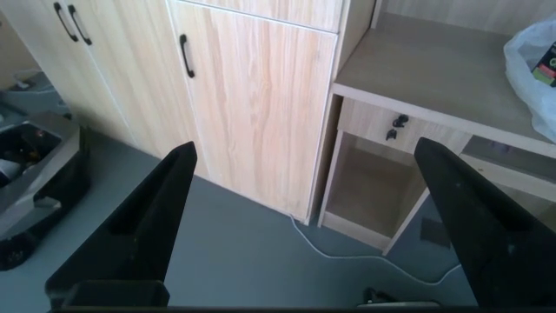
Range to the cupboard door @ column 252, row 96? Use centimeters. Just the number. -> 78.1
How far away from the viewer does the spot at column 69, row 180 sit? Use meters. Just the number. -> 1.107
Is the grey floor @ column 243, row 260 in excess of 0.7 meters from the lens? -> yes
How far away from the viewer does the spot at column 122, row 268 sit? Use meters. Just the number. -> 0.075
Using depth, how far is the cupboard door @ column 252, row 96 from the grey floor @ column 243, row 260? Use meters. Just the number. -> 0.618
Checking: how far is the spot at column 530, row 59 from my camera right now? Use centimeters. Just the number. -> 68.3
